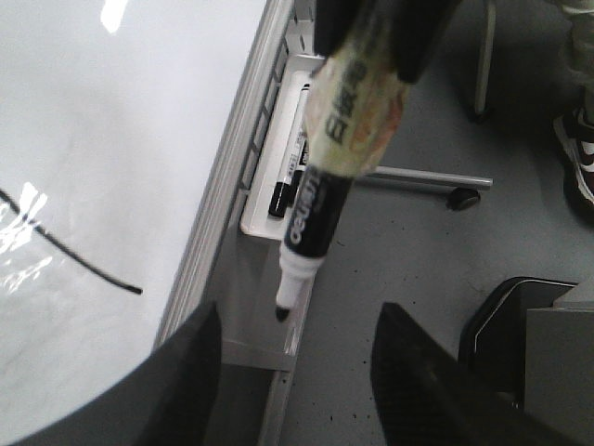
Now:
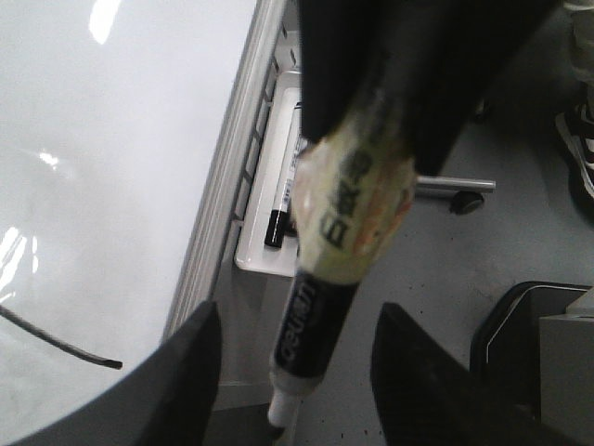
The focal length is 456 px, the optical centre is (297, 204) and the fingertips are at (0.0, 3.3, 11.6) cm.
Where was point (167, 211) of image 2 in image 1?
[185, 162]
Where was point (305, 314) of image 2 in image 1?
[311, 202]
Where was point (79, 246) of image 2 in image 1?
[109, 184]
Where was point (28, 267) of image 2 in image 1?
[65, 196]
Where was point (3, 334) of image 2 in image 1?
[42, 251]
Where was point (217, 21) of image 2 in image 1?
out of view
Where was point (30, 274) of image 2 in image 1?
[66, 203]
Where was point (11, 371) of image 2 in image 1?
[48, 285]
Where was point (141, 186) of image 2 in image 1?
[163, 138]
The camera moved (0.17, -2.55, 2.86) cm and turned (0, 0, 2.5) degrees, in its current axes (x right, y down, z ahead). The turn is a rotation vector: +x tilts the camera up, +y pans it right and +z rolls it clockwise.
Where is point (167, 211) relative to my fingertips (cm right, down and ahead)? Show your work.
Same point in image 1: (185, 162)
Lens distortion: small
With the camera's turn undone = (185, 162) rotated by (0, 0, -2.5) degrees = (183, 167)
Shift in y = 167 - 211 = -44 px
Pixels from centre = 167 - 204 = -37 px
Depth = (focal length · move down - pixels from centre · move ahead) / shift = (456 · (-2.55) - (-37) · 2.86) / (-44) = (-1162.8 - (-105.82)) / (-44) = -1056.98 / (-44) = 24.0 cm
Right of the camera = (x - centre x) · depth / focal length = (167 - 297) · 24.0 / 456 = -6.8 cm
Down from the camera = (y - centre y) · depth / focal length = (211 - 204) · 24.0 / 456 = 0.4 cm
Offset = (right, down, depth) - fingertips = (-6.8, 0.4, 24.0) - (0.0, 3.3, 11.6) = (-6.8, -2.9, 12.4) cm
Between the fingers? no
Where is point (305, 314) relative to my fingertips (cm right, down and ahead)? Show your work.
Same point in image 1: (311, 202)
Lens distortion: small
With the camera's turn undone = (311, 202) rotated by (0, 0, -2.5) degrees = (311, 201)
Shift in y = 201 - 314 = -113 px
Pixels from centre = 201 - 204 = -3 px
Depth = (focal length · move down - pixels from centre · move ahead) / shift = (456 · (-2.55) - (-3) · 2.86) / (-113) = (-1162.8 - (-8.58)) / (-113) = -1154.22 / (-113) = 10.2 cm
Right of the camera = (x - centre x) · depth / focal length = (305 - 297) · 10.2 / 456 = 0.2 cm
Down from the camera = (y - centre y) · depth / focal length = (314 - 204) · 10.2 / 456 = 2.5 cm
Offset = (right, down, depth) - fingertips = (0.2, 2.5, 10.2) - (0.0, 3.3, 11.6) = (0.2, -0.8, -1.4) cm
Between the fingers? maybe
